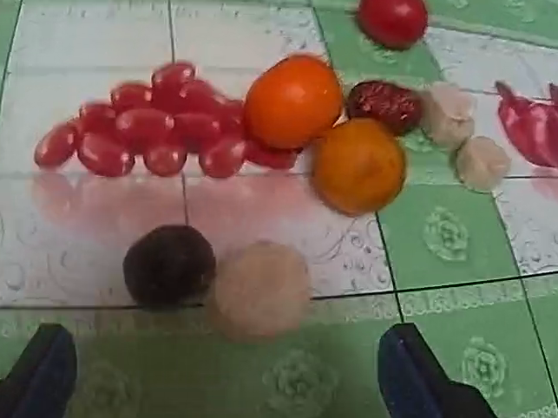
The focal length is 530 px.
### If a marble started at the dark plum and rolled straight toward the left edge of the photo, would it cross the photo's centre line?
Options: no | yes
no

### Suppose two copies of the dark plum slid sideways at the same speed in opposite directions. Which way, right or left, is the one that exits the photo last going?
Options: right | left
right

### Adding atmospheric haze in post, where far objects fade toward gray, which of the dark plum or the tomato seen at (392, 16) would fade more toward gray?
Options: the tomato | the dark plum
the tomato

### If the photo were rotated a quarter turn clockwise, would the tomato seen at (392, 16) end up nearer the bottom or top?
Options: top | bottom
bottom

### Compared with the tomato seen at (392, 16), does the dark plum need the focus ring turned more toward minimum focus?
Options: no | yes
yes

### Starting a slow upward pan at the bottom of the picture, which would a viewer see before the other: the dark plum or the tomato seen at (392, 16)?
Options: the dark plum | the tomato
the dark plum

